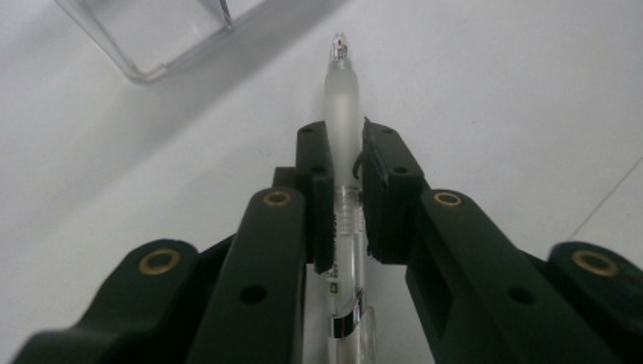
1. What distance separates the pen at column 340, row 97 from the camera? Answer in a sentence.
It's about 4.1 inches away.
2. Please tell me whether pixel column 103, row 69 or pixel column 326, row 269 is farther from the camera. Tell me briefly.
Pixel column 103, row 69, by depth.
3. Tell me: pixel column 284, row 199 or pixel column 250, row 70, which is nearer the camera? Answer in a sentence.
That's pixel column 284, row 199.
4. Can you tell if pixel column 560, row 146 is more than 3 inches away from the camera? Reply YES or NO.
YES.
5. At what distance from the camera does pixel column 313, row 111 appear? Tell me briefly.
Maybe 5.0 inches.
